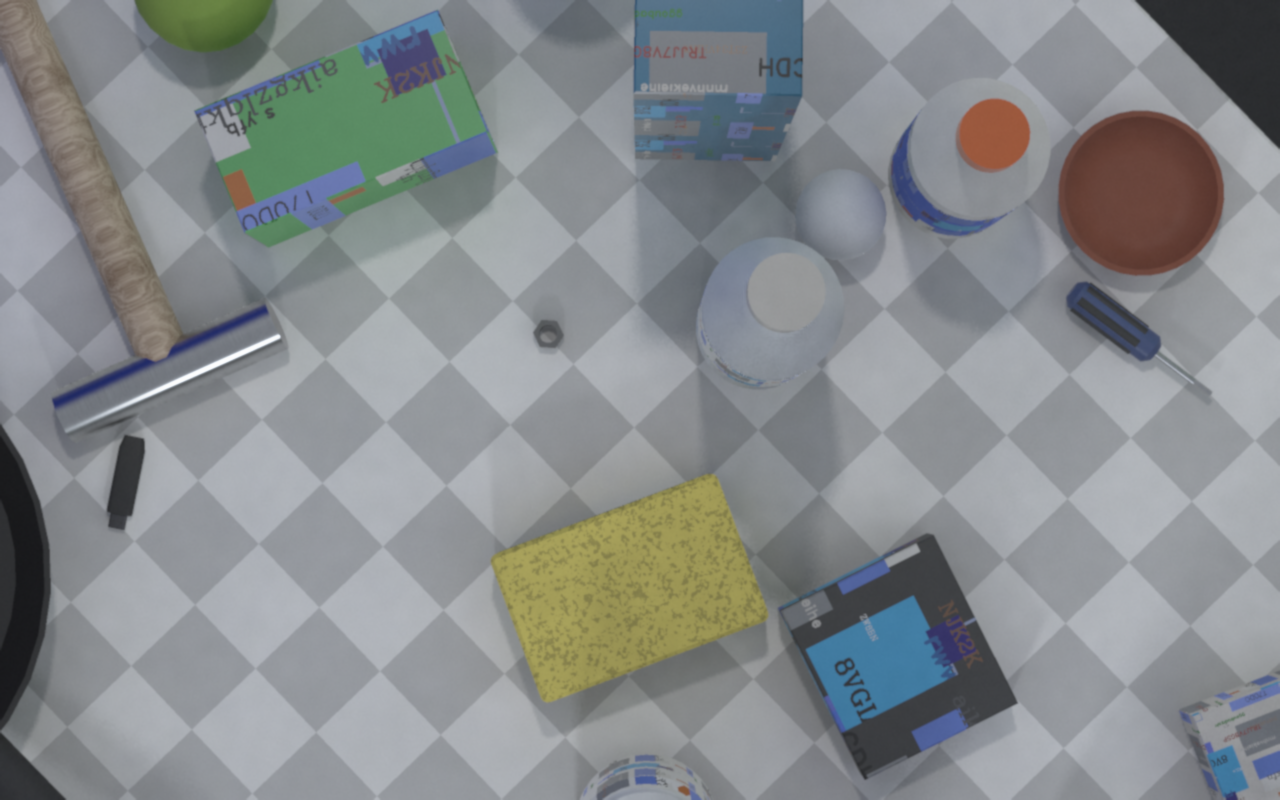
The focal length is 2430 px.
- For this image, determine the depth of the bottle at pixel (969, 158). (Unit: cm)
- That's 102.5 centimetres.
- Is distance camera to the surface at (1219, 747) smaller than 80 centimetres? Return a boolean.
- False
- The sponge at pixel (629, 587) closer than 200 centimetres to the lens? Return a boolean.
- True
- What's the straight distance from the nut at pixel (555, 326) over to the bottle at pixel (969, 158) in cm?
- Estimated: 23.4 centimetres.
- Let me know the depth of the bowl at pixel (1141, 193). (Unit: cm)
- Close to 116.3 centimetres.
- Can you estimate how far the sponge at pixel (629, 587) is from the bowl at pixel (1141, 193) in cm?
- approx 31.0 centimetres
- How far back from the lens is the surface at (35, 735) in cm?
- 116.1 centimetres from the camera.
